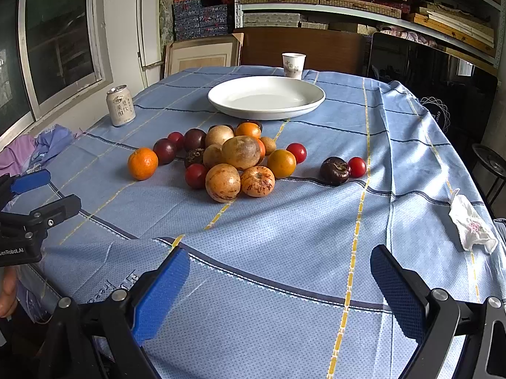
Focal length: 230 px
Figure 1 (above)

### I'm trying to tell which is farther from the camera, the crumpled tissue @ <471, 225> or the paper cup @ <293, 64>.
paper cup

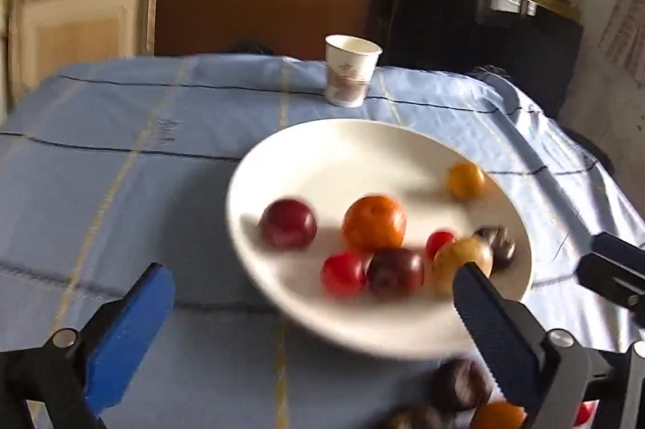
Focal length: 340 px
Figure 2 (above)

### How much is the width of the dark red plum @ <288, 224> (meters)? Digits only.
0.040

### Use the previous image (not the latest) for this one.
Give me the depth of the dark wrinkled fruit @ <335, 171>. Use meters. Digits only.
0.282

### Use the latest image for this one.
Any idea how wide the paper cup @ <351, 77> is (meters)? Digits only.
0.063

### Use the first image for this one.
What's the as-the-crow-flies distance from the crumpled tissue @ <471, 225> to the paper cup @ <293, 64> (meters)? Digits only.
0.617

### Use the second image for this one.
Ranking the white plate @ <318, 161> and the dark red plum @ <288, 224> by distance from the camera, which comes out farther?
white plate

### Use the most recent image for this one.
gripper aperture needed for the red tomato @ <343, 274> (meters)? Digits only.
0.028

